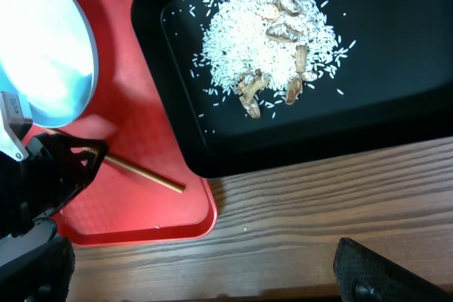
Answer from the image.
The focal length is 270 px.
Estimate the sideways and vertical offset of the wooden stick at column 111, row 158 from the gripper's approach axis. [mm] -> 124 millimetres left / 90 millimetres down
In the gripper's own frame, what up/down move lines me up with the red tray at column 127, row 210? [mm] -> 172 millimetres down
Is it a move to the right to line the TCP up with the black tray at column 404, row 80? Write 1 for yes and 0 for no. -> 1
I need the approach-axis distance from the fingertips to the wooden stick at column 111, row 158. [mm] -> approx. 253 millimetres
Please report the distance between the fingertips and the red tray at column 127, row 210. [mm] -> approx. 323 millimetres
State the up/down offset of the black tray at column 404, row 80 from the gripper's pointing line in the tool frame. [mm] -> 30 millimetres up
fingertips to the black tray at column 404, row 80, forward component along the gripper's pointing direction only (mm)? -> approx. 161 millimetres
